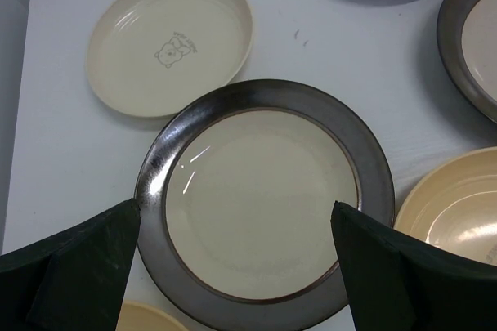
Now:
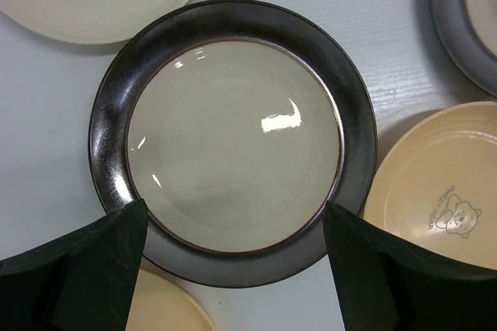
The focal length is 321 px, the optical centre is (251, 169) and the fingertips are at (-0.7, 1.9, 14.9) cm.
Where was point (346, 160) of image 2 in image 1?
[364, 205]
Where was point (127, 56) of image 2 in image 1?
[178, 120]
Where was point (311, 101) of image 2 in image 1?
[329, 157]
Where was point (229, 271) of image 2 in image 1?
[245, 317]
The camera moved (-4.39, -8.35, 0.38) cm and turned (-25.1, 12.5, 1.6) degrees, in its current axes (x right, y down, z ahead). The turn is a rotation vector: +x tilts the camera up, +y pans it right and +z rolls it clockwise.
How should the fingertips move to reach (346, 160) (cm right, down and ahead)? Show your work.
Same point in image 1: (364, 205)
Lens distortion: small
With the camera's turn undone = (364, 205) rotated by (25.1, -12.5, -1.6) degrees = (291, 59)
Disparity in y = 59 − 160 = -101 px
Pixels from centre = 59 − 169 = -110 px
Depth = (focal length × move down − pixels from centre × move ahead) / disparity = (321 × (-8.35) − (-110) × 0.38) / (-101) = (-2680.35 − (-41.8)) / (-101) = -2638.55 / (-101) = 26.1 cm
Right of the camera = (x − centre x) × depth / focal length = (346 − 251) × 26.1 / 321 = 7.7 cm
Down from the camera = (y − centre y) × depth / focal length = (160 − 169) × 26.1 / 321 = -0.7 cm
From the fingertips = (right, down, depth) − fingertips = (7.7, -0.7, 26.1) − (-0.7, 1.9, 14.9) = (8.4, -2.6, 11.2) cm
Between the fingers? no
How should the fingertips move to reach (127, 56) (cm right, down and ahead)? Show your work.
Same point in image 1: (178, 120)
Lens distortion: small
With the camera's turn undone = (178, 120) rotated by (25.1, -12.5, -1.6) degrees = (70, -55)
Disparity in y = -55 − 56 = -111 px
Pixels from centre = -55 − 169 = -224 px
Depth = (focal length × move down − pixels from centre × move ahead) / disparity = (321 × (-8.35) − (-224) × 0.38) / (-111) = (-2680.35 − (-85.12)) / (-111) = -2595.23 / (-111) = 23.4 cm
Right of the camera = (x − centre x) × depth / focal length = (127 − 251) × 23.4 / 321 = -9.0 cm
Down from the camera = (y − centre y) × depth / focal length = (56 − 169) × 23.4 / 321 = -8.2 cm
From the fingertips = (right, down, depth) − fingertips = (-9.0, -8.2, 23.4) − (-0.7, 1.9, 14.9) = (-8.3, -10.1, 8.5) cm
Between the fingers? no
